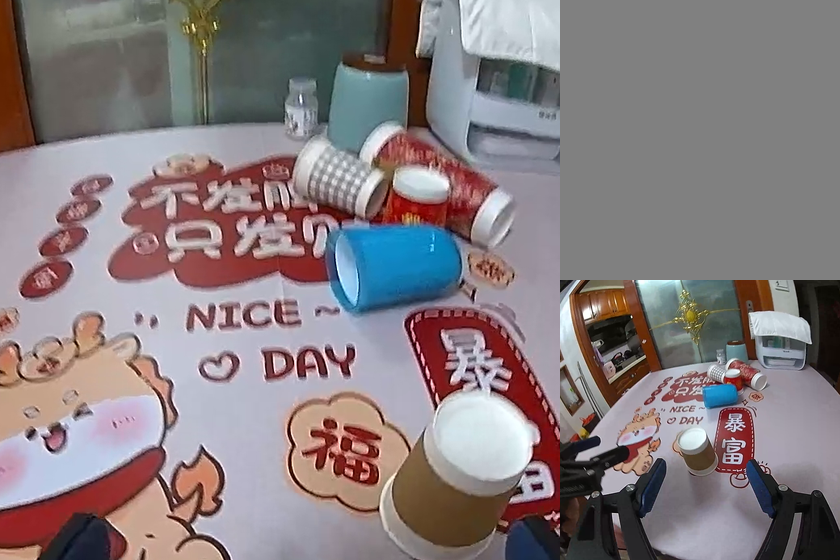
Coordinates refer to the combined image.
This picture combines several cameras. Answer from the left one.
Camera-to-checked cup near (338, 176) range? (in cm) Number only.

52.3

What's the range from the camera to the teal canister near (369, 98)? (in cm) Number only.

64.4

Would you say the blue cup near (395, 270) sits under 70 cm away from the camera? (yes/no)

Yes

How far into the scene is the long red cup near (456, 189), counting from the camera? (in cm) Number only.

49.3

What's the front-to-back distance from the brown paper cup near (456, 479) to the white appliance near (525, 75), relative to the camera? (in cm) Number only.

42.6

camera to the point at (249, 158) distance pls
(in cm) Number only.

68.4

Which sits further from the lens, the small bottle near (300, 106) or the small red cup near (412, 202)?

small bottle

Where along the depth axis is the point at (225, 131), counting from the camera? (in cm) Number only.

77.2

